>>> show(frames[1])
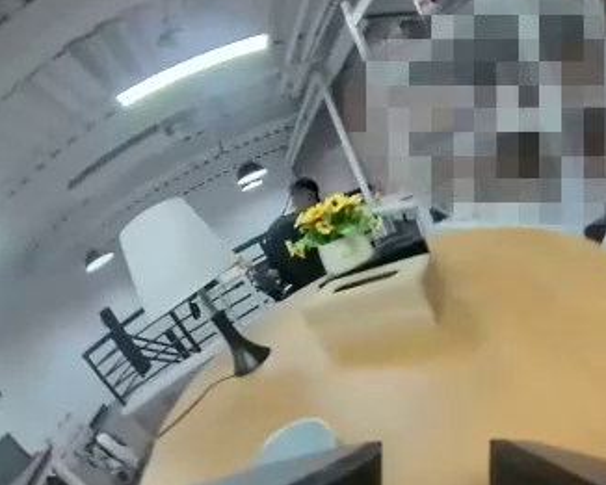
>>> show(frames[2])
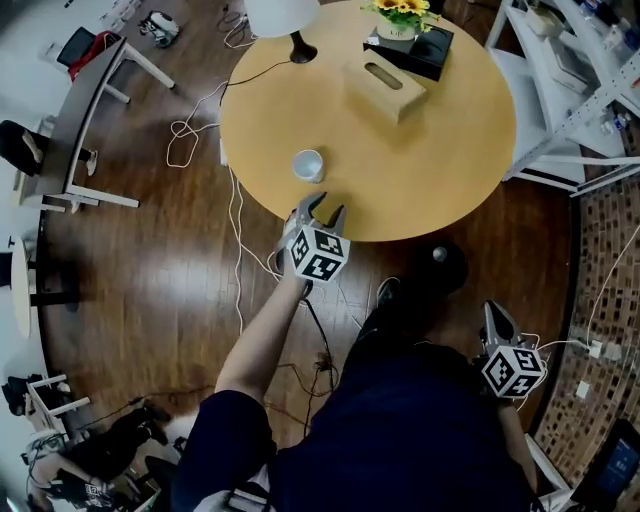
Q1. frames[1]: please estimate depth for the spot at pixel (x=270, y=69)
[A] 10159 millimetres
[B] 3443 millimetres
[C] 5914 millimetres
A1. [B]

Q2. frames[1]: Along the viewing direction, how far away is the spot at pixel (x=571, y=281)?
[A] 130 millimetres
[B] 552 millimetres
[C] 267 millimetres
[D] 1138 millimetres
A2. [C]

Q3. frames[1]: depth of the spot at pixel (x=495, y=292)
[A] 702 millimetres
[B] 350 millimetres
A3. [B]

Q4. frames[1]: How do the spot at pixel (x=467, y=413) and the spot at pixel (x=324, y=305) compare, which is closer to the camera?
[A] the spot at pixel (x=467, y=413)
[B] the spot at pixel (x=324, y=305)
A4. [A]

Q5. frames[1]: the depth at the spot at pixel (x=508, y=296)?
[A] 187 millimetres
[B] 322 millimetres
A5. [B]

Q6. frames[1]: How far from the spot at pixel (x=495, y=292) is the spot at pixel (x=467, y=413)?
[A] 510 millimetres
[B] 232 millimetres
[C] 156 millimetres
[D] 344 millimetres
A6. [B]

